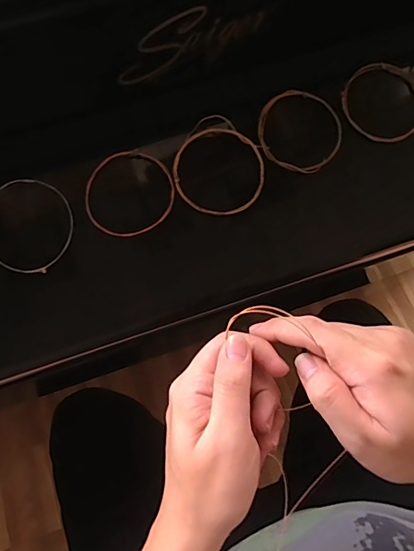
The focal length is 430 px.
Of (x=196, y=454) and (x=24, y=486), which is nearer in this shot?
(x=196, y=454)

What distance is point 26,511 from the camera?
101.6cm

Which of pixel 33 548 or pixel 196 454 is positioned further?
pixel 33 548

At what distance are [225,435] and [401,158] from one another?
0.399 metres

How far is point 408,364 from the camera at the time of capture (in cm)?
23.4

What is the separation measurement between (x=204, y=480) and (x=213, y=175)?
49.4cm

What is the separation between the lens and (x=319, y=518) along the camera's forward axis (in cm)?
39.0

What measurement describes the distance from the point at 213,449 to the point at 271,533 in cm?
21.9

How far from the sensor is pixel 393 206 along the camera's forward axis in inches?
20.67

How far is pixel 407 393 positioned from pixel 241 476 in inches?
3.84

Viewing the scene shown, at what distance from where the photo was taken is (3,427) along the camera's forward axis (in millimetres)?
1039

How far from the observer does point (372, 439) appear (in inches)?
8.85

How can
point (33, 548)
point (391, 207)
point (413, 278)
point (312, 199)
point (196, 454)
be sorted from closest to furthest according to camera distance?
point (196, 454) → point (391, 207) → point (312, 199) → point (33, 548) → point (413, 278)

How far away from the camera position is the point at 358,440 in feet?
0.748

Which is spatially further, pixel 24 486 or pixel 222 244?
pixel 24 486

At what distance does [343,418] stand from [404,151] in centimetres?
36.4

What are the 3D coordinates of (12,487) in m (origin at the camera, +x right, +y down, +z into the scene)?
(-0.461, 0.502, 1.018)

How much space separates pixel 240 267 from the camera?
642mm

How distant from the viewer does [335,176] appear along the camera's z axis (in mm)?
551

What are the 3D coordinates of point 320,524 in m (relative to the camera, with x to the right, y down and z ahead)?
(0.100, 0.218, 0.377)

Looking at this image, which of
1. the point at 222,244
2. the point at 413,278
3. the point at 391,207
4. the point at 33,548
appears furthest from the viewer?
the point at 413,278

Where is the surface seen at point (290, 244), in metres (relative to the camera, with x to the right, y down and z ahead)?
(0.120, -0.045, 0.619)

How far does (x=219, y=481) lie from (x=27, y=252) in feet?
1.605
